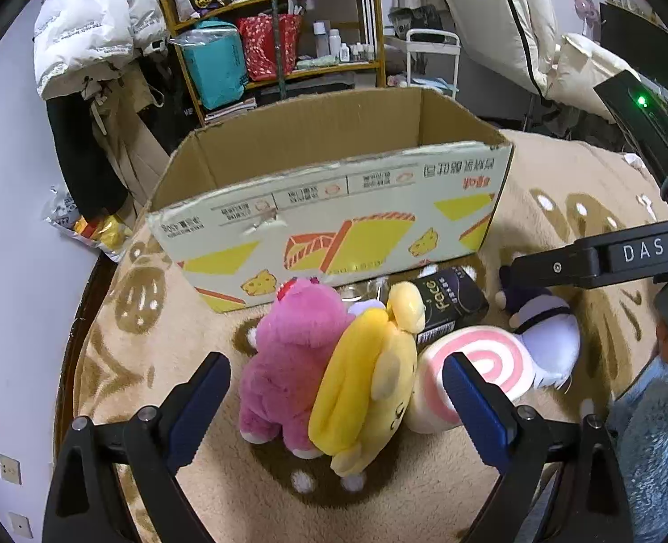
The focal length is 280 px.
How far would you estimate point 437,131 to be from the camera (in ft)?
0.77

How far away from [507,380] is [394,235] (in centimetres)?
12.0

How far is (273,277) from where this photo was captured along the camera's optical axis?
19.6cm

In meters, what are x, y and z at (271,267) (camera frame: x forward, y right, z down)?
(0.186, -0.043, -0.003)

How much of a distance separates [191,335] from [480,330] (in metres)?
0.23

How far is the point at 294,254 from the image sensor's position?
18.2 centimetres

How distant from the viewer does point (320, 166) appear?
13.4cm

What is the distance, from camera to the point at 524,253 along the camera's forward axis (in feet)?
0.76

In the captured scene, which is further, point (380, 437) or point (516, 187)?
point (516, 187)

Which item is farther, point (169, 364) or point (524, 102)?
point (524, 102)

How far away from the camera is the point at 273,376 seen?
14.5 cm

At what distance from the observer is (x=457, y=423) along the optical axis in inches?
4.53

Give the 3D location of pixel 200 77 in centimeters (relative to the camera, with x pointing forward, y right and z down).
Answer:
(64.1, -42.7, -62.4)

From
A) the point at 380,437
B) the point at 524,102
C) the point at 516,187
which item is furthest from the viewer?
the point at 524,102

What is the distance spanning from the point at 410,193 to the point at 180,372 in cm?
22.5

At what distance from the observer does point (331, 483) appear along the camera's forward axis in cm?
14.1

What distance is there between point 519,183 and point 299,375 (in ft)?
1.17
